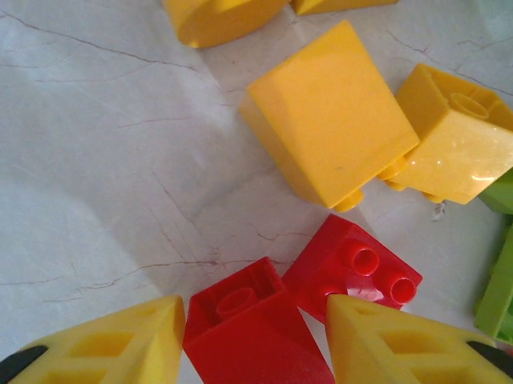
**Question:** Someone sharing the camera's viewpoint is told to glance toward the green lego at 498,196. With 12 o'clock straight ahead, should they glance nearer 3 o'clock or 9 o'clock?
**Answer:** 3 o'clock

**Question:** Seen from the reverse side of a transparent slide of this photo, which side of the green lego at 498,196 is the red lego at 248,336 on: right or left?
**Answer:** right

**Question:** In top-left-origin pixel coordinates, is the y of the red lego at 248,336 minus the y of the yellow lego at 323,112 positive or negative?
**Answer:** positive

